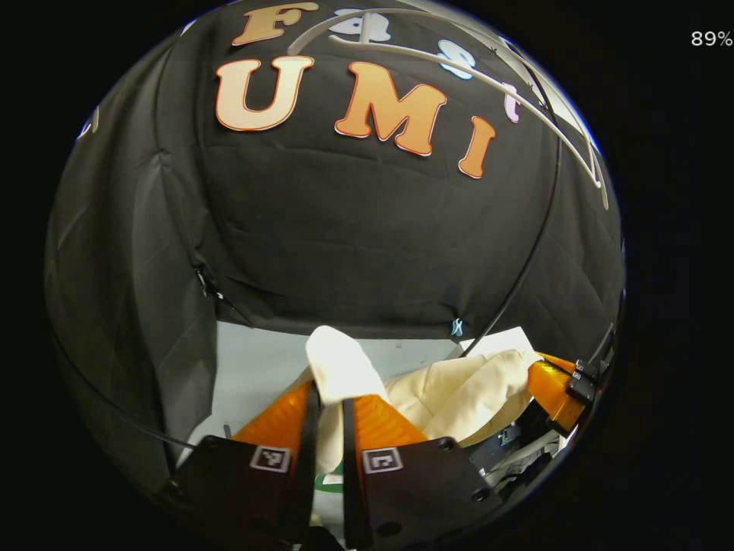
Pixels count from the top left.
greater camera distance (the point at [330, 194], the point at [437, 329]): the point at [437, 329]
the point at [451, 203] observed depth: 31.7 inches
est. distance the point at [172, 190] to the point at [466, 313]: 60.3 inches
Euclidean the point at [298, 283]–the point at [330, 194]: 17.2 inches
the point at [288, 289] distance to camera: 38.4 inches
